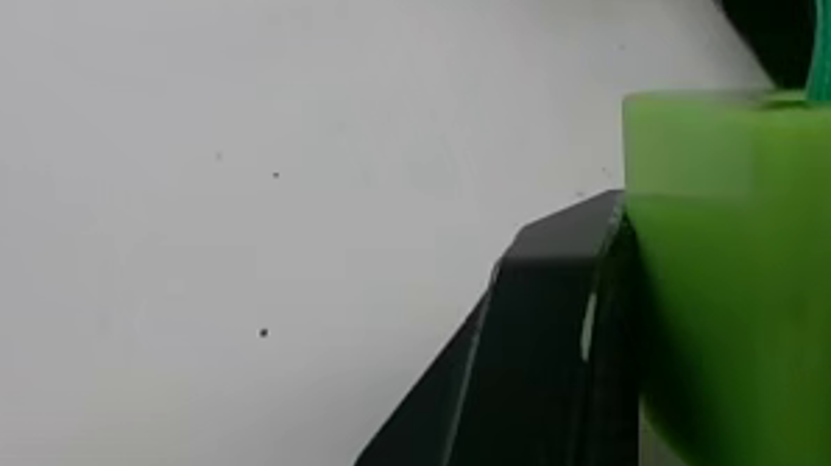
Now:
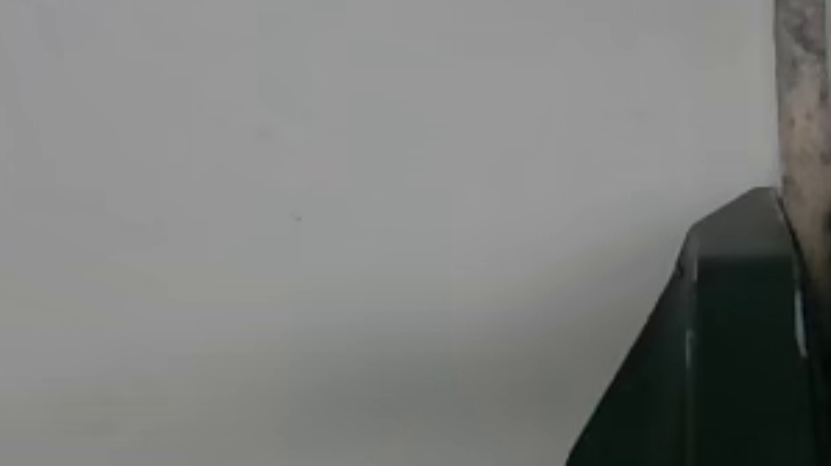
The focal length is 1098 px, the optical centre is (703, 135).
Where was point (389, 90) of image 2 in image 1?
out of view
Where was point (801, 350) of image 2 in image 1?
on the gripper
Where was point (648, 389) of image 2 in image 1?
on the gripper
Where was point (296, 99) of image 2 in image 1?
out of view
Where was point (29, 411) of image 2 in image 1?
out of view
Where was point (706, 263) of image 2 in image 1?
on the gripper
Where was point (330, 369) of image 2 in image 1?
out of view
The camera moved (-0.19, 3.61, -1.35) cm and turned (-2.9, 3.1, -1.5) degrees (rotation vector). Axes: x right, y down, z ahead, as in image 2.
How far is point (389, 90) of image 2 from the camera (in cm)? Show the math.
Match in image 1: out of view, so can't triangulate
Estimated depth ~ 10.7 cm
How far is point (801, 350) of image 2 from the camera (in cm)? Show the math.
Match in image 1: it moves with the camera, so can't triangulate
Estimated depth ~ 7.0 cm
